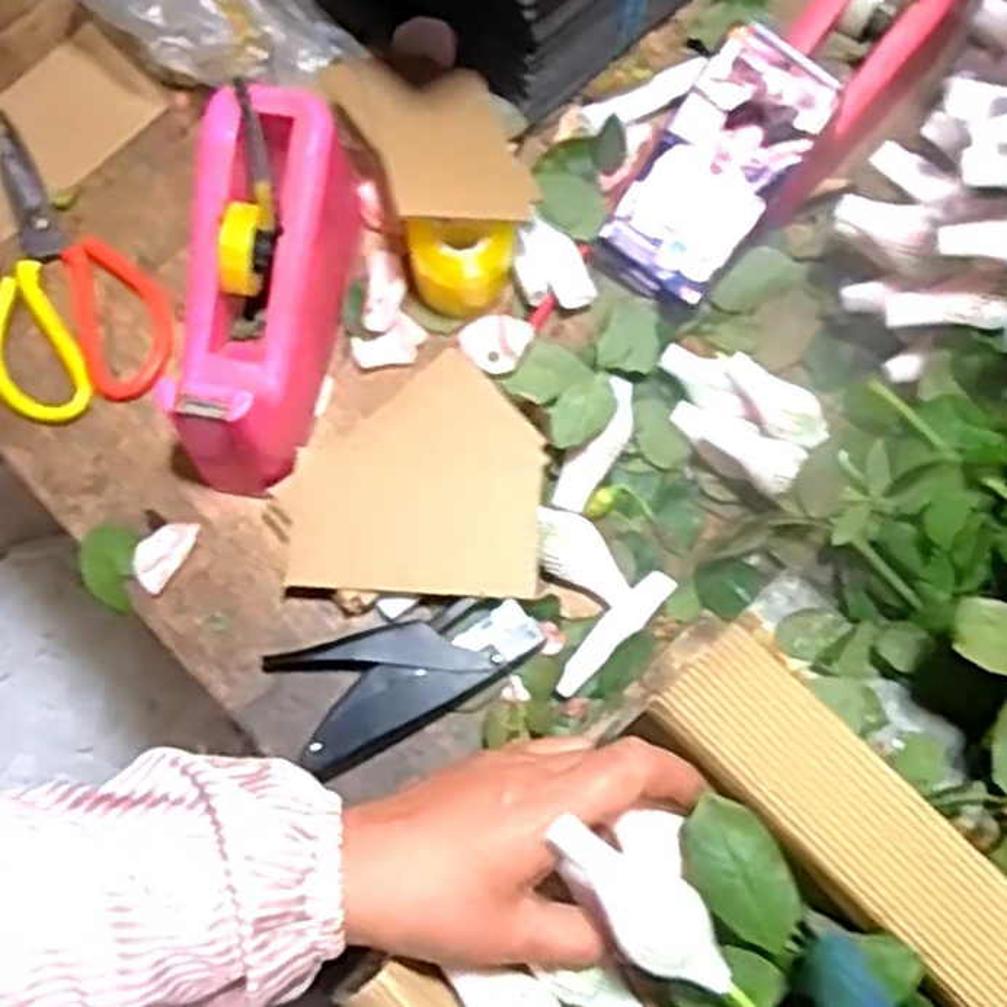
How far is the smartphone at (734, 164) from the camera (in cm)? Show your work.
Edge pixels: (796, 49), (641, 291)
Physical span parallel to the image plane ~ 16.3 cm
Span in the image = sqrt((796 - 641)**2 + (291 - 49)**2) = 287 px
Focal length ~ 1070 px
Distance from the camera = focal length * physical span / span in the image = 1070 * 16.3 / 287 = 60.8 cm
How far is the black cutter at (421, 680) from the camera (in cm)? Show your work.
Edge pixels: (315, 728), (543, 644)
Physical span parallel to the image plane ~ 13.5 cm
Span in the image = sqrt((543 - 315)**2 + (728 - 644)**2) = 243 px
Distance from the camera = focal length * physical span / span in the image = 1070 * 13.5 / 243 = 59.4 cm
